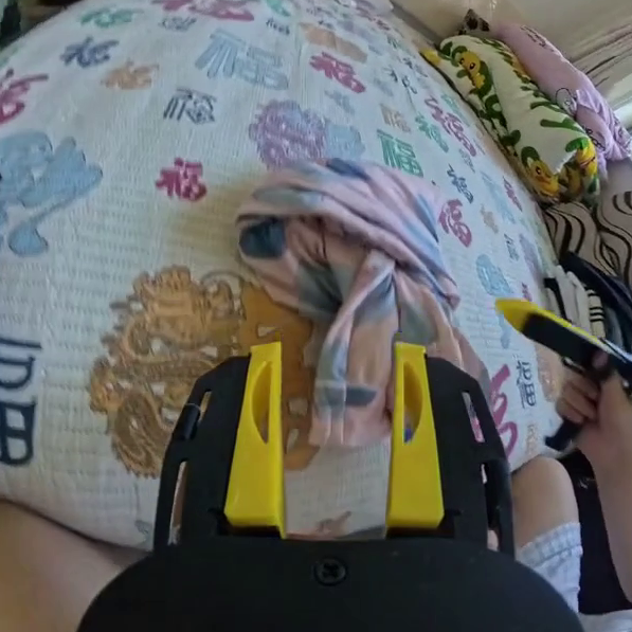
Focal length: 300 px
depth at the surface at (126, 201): 21 cm
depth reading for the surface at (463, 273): 42 cm
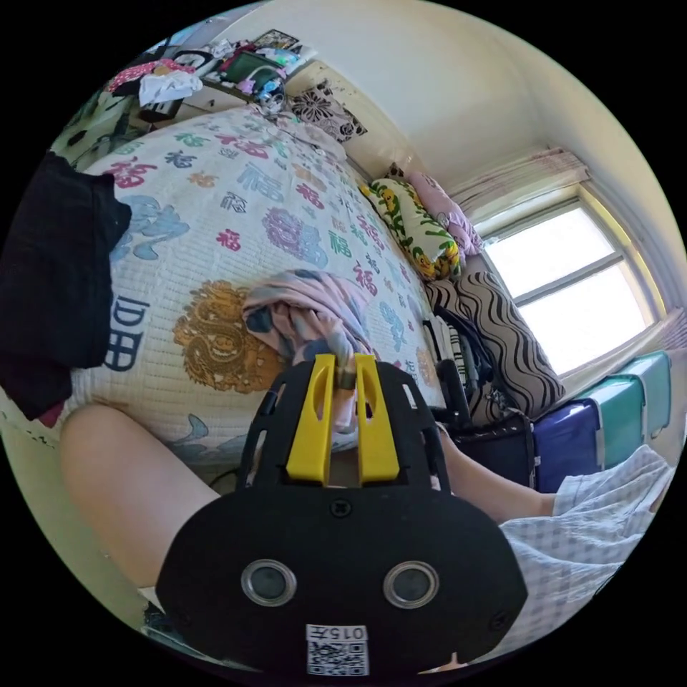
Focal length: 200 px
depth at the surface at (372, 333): 51 cm
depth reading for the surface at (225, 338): 23 cm
